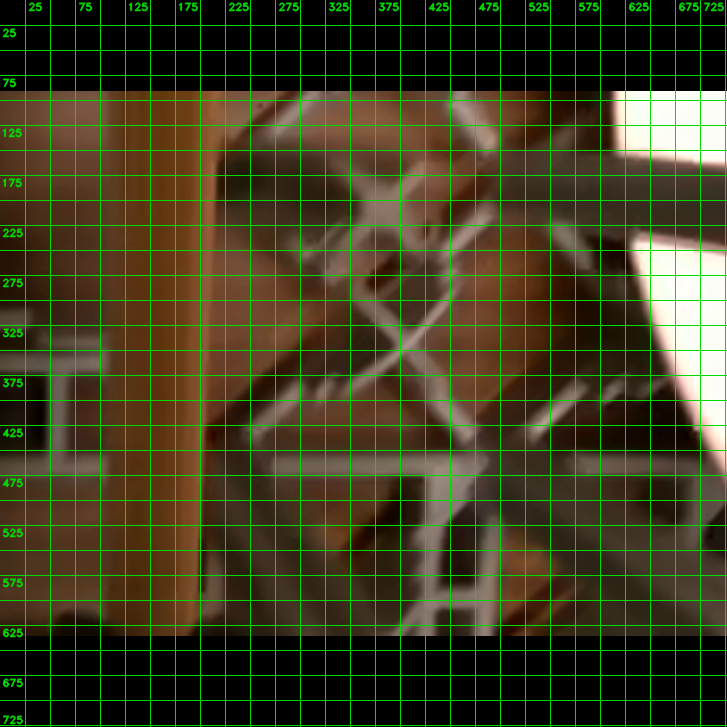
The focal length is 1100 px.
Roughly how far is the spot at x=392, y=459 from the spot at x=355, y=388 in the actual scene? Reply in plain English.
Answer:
Close to 14 mm.
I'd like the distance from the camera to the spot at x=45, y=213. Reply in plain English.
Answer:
Roughly 181 mm from the viewpoint.
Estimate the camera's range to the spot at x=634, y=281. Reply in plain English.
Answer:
Somewhere near 206 mm.
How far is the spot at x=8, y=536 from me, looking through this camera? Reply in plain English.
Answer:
Estimated at 196 mm.
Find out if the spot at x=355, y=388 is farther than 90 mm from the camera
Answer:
Yes.
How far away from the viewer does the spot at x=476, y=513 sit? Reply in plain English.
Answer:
Its depth is about 214 mm.
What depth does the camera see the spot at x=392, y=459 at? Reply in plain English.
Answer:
202 mm or so.
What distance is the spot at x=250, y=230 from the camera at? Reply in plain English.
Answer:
The depth is 193 mm.
